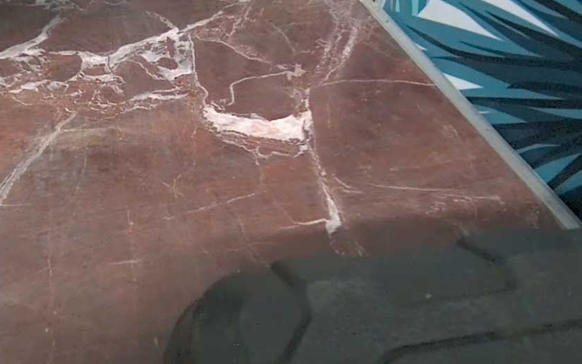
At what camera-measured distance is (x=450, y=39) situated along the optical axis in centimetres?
44.5

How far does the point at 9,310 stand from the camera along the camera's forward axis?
18.0 centimetres

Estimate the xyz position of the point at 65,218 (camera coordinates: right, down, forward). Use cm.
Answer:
(-11.1, 1.8, 21.5)

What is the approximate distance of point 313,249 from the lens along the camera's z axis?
0.801 feet

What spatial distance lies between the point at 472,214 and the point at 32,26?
0.30 meters

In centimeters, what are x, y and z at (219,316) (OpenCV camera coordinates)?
(-2.0, 3.4, 12.9)

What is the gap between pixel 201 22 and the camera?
0.35 meters

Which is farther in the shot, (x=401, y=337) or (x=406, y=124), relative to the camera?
(x=406, y=124)

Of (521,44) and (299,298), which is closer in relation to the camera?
(299,298)

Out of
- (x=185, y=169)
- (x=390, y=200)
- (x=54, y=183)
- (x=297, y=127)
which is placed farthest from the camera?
(x=297, y=127)

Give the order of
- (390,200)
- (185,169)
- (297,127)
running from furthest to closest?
(297,127), (390,200), (185,169)

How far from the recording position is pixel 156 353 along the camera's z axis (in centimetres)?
18.9

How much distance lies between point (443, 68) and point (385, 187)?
0.698ft

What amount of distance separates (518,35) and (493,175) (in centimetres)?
13.2

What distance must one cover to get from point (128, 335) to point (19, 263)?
0.200 feet

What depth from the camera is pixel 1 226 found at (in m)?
0.20

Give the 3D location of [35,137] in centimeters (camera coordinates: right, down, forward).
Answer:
(-14.4, -2.3, 24.1)

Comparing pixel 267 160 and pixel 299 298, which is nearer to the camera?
pixel 299 298

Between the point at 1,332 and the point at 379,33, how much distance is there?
0.32 meters

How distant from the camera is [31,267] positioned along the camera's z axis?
194 mm

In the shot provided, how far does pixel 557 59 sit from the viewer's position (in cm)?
36.9

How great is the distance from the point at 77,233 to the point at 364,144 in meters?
0.17

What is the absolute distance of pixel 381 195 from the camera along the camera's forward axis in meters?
0.28
